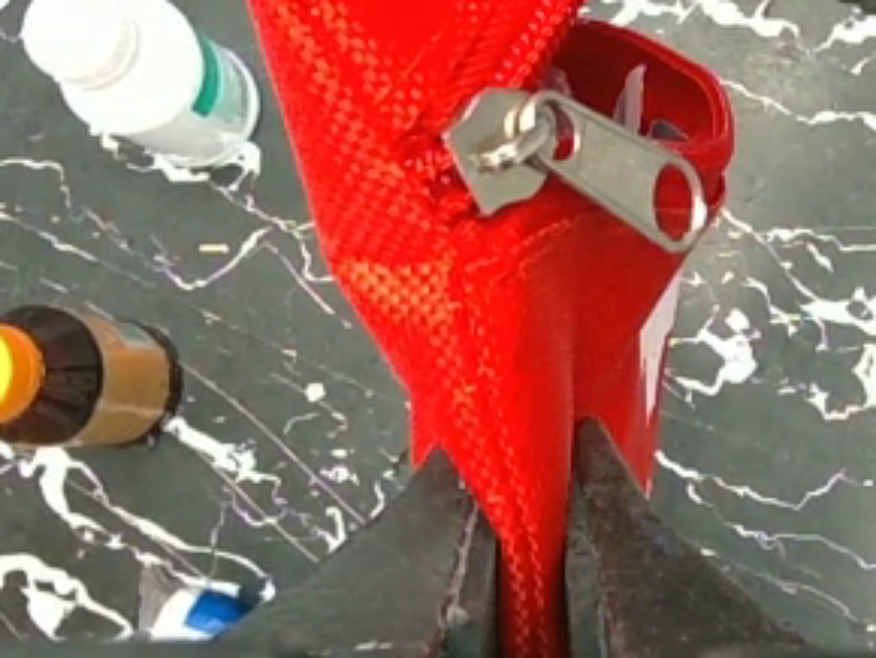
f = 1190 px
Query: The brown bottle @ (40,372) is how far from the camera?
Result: 34.3 centimetres, roughly.
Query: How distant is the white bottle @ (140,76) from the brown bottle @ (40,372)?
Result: It comes to 9.3 centimetres.
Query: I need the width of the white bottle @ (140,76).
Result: Probably around 4.5 centimetres.
